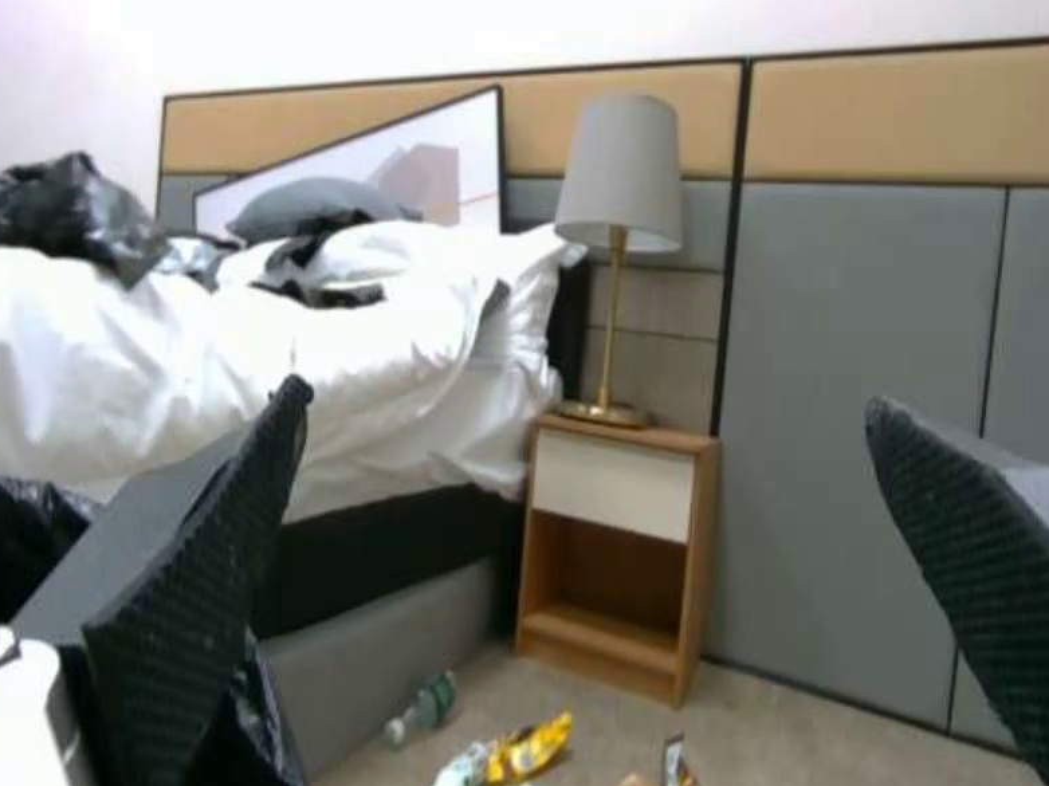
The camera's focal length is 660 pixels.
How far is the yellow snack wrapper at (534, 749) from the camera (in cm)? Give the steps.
True span ~ 14.3 cm
Edges: (487, 768), (568, 736)
Apparent span = sqrt((568 - 487)**2 + (768 - 736)**2) = 87 px
Depth = focal length * true span / apparent span = 660 * 14.3 / 87 = 108.5 cm
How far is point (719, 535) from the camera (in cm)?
157.5
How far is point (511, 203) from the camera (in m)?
1.787
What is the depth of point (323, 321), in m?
0.908
